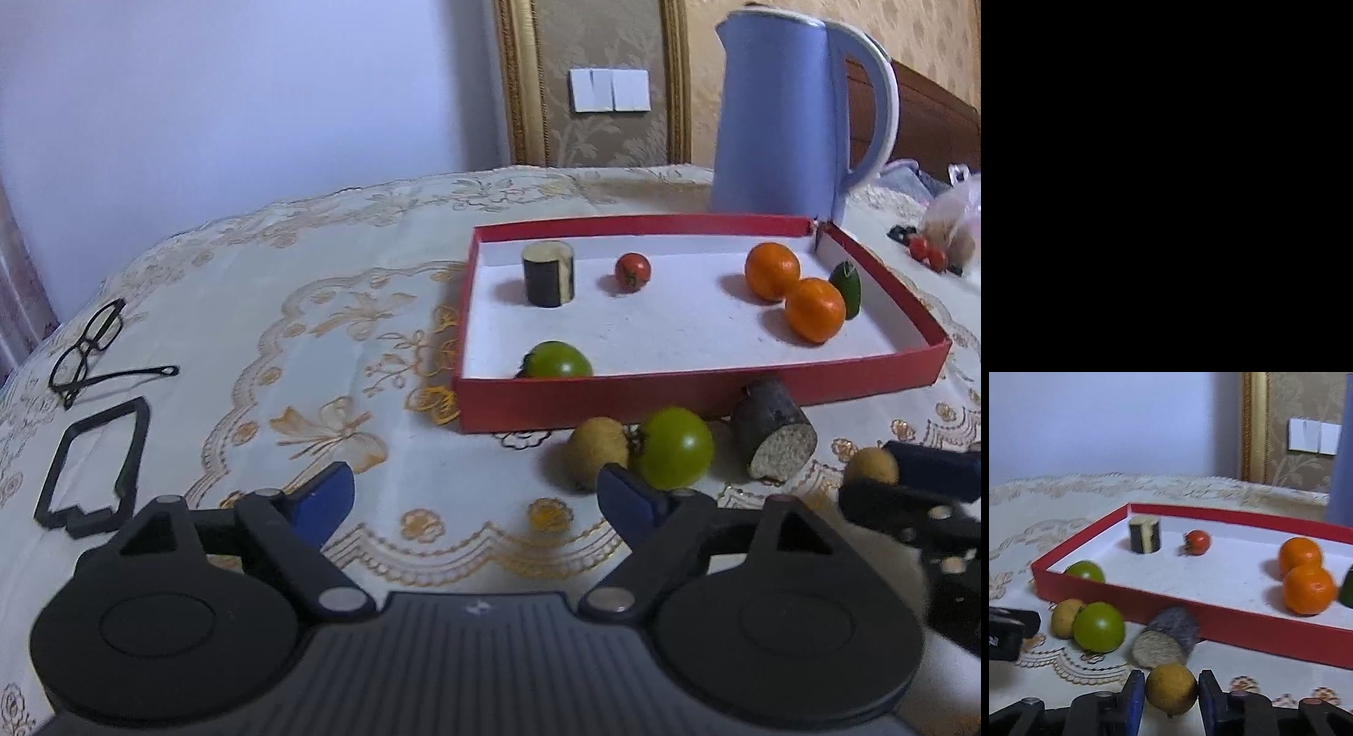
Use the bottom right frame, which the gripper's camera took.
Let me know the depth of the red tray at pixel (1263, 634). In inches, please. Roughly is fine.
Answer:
8in
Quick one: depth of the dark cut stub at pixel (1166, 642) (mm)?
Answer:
196mm
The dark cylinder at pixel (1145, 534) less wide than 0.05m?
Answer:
yes
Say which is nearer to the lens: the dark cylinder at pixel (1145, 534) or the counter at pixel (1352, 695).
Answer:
the counter
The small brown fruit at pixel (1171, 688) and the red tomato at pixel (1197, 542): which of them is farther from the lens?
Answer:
the red tomato
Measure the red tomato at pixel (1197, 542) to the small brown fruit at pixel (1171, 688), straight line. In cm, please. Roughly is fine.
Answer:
23cm
